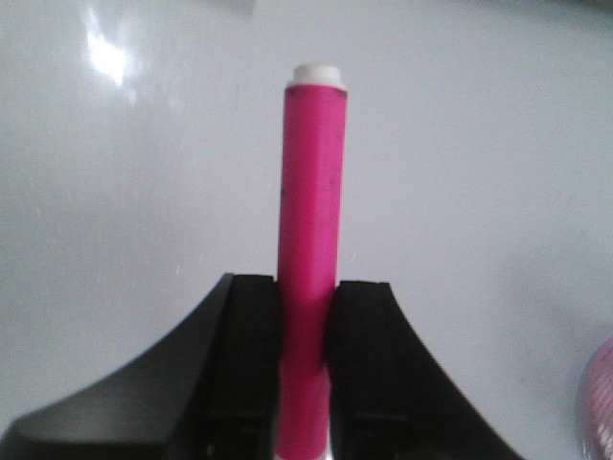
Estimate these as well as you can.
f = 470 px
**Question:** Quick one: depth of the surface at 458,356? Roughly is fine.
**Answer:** Estimated at 9 in.

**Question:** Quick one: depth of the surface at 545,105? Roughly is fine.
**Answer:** Estimated at 11 in.

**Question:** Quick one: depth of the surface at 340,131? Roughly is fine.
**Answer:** Estimated at 4 in.

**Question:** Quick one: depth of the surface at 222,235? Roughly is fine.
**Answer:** Estimated at 8 in.

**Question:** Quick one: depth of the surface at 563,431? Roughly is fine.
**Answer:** Estimated at 10 in.

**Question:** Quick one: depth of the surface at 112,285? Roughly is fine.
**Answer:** Estimated at 8 in.

